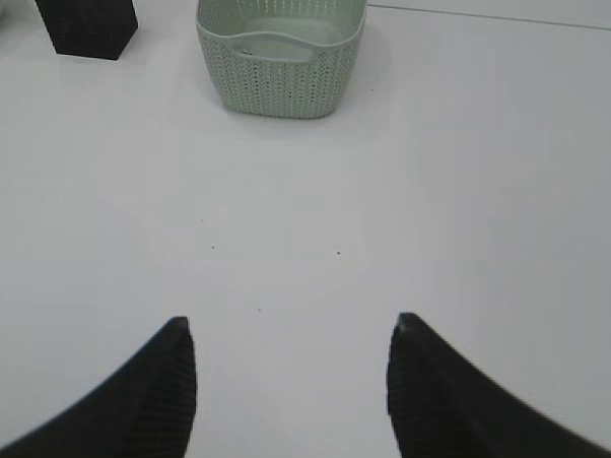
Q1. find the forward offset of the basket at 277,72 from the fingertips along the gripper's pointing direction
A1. 35.9 cm

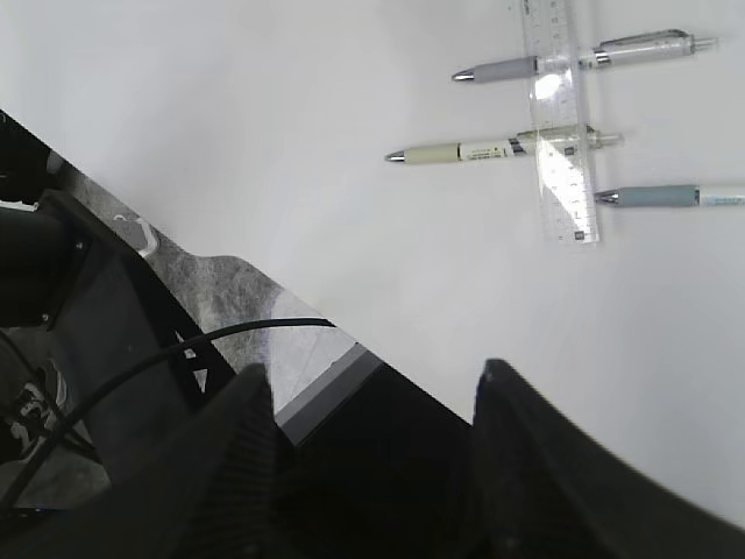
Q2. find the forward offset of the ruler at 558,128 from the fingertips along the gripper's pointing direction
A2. 24.2 cm

